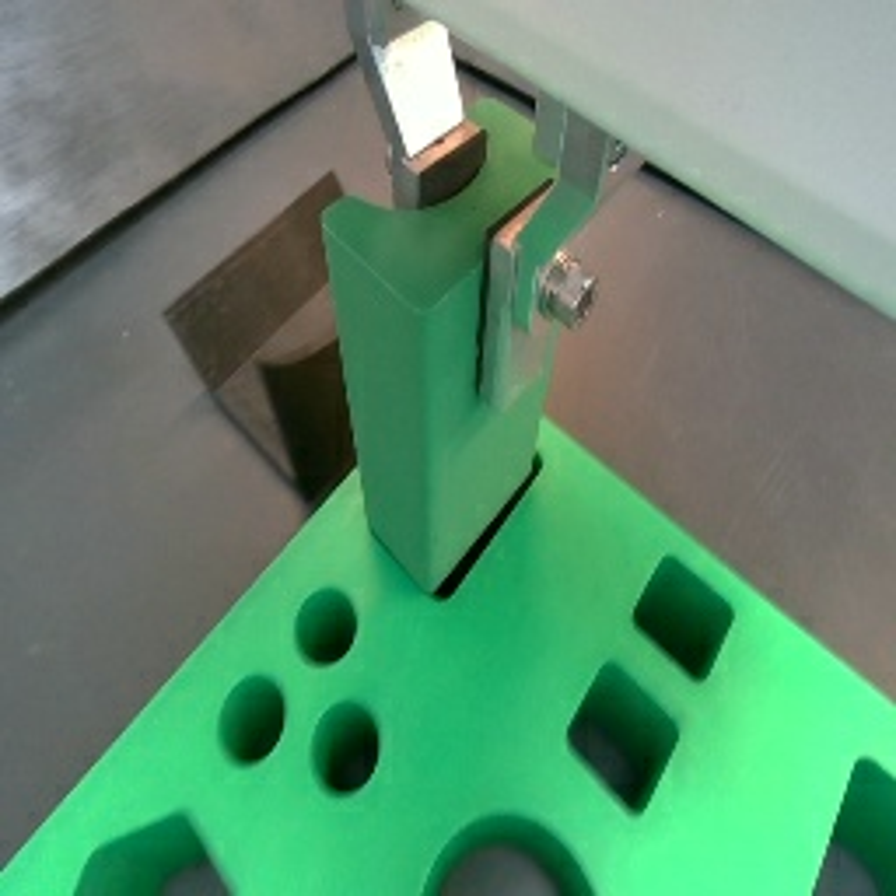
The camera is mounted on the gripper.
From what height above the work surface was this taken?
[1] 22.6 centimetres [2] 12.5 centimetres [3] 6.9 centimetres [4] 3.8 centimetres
1
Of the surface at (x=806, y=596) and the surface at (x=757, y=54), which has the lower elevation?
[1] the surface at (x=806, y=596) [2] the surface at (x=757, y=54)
1
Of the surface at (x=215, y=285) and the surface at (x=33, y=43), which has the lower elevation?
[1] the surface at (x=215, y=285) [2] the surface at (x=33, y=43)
1
